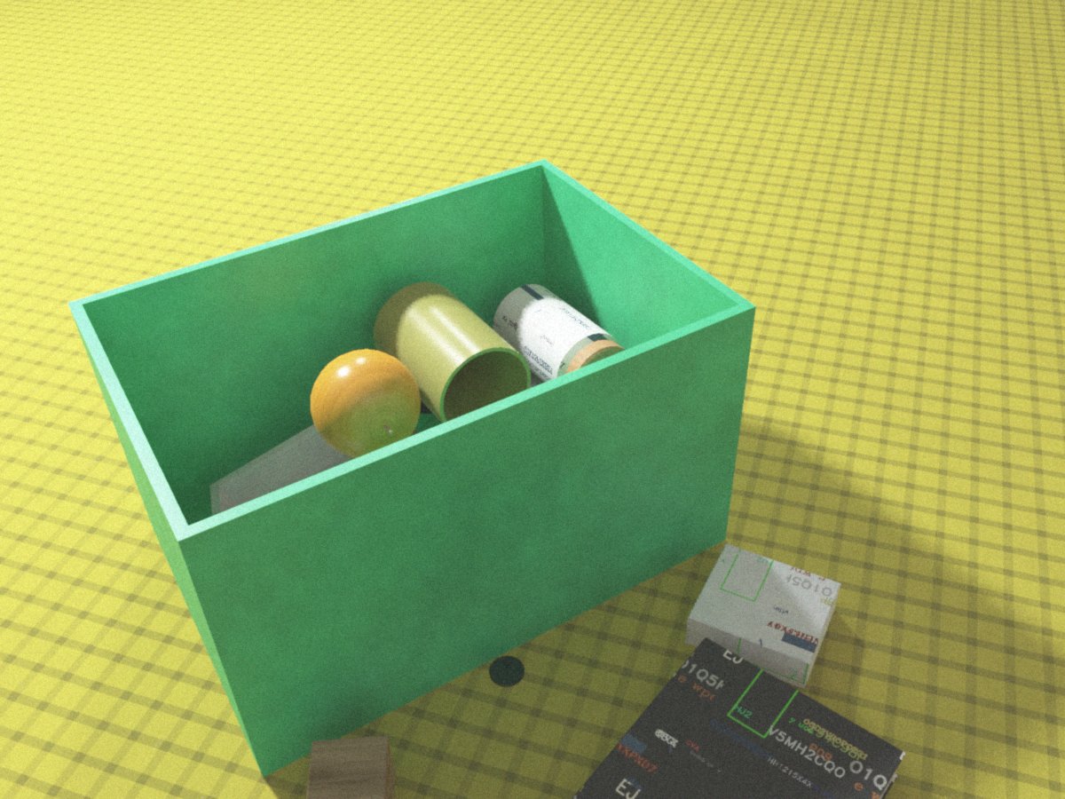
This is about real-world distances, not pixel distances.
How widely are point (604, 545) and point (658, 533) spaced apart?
0.167ft

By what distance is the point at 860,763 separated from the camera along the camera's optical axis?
62.0 centimetres

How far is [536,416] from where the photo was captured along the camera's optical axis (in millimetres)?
607

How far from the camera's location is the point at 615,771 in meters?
0.621

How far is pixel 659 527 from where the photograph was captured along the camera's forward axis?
74.2cm

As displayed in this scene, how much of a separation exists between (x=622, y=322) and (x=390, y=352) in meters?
0.183

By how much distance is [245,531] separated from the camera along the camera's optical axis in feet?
1.756

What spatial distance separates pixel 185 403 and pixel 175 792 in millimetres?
278

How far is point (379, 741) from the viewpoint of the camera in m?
0.620

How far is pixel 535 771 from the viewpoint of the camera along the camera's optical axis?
651 mm

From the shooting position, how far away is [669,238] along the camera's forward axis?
1.162 metres

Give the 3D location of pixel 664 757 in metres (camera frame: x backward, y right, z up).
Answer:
(-0.627, 0.081, -0.220)

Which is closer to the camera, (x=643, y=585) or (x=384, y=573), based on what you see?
(x=384, y=573)

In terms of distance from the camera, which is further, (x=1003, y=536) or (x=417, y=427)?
(x=417, y=427)

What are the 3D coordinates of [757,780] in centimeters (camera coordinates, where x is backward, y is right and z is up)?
(-61.4, 13.5, -22.9)

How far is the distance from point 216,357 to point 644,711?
402 mm

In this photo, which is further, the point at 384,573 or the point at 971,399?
the point at 971,399
